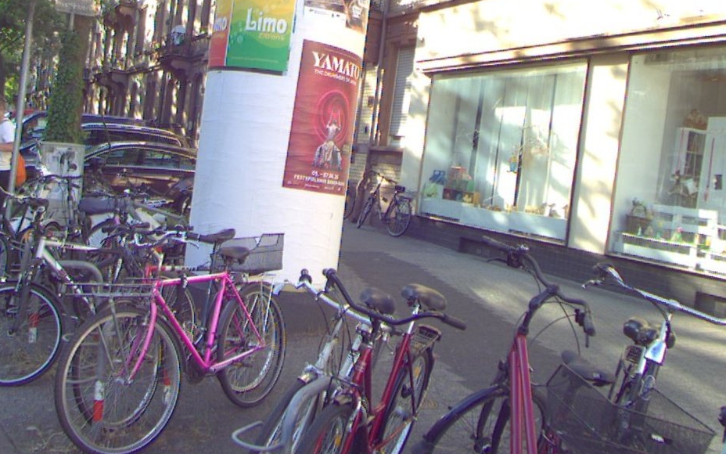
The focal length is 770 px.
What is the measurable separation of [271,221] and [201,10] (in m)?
26.2

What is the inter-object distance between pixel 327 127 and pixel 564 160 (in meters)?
6.98

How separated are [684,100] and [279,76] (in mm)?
7318

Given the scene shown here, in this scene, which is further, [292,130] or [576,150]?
[576,150]

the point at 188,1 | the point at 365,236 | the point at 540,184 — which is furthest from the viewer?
the point at 188,1

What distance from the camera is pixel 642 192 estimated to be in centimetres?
1121

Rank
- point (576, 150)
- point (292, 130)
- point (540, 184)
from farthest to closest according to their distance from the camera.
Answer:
1. point (540, 184)
2. point (576, 150)
3. point (292, 130)

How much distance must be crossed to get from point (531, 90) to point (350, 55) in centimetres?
743

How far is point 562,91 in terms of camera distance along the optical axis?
503 inches

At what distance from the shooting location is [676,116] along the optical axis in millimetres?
11359

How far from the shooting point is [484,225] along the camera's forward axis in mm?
13412

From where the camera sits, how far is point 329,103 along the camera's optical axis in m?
6.54

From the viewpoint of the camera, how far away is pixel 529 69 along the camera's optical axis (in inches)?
530

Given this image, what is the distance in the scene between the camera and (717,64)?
10.1 meters

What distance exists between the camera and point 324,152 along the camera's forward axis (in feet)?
21.5

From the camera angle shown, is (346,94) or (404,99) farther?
(404,99)

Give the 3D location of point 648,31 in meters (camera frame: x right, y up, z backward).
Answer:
(3.70, 2.47, -10.29)

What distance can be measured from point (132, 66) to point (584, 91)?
33483 mm

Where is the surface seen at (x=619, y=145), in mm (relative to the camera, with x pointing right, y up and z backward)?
(3489, 1095, -10909)

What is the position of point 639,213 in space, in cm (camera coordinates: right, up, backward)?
(380, 20, -1107)

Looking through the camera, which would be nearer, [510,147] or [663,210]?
[663,210]

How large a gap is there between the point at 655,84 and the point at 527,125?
267 cm

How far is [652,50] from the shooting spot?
10.4 meters
